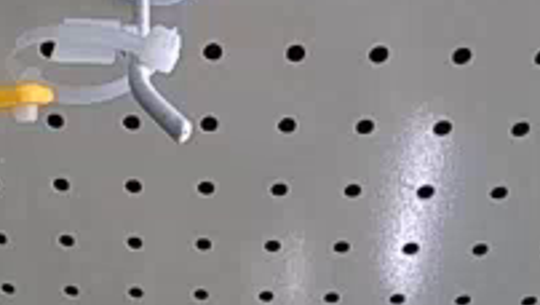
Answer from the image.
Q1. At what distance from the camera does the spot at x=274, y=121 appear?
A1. About 22.1 cm

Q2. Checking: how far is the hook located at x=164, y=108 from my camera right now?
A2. About 10.3 cm

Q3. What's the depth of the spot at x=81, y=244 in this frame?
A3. About 24.1 cm

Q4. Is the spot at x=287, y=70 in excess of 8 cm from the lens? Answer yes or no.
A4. Yes

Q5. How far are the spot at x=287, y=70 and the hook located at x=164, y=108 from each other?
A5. About 11.2 cm

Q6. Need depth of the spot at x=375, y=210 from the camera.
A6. About 24.9 cm

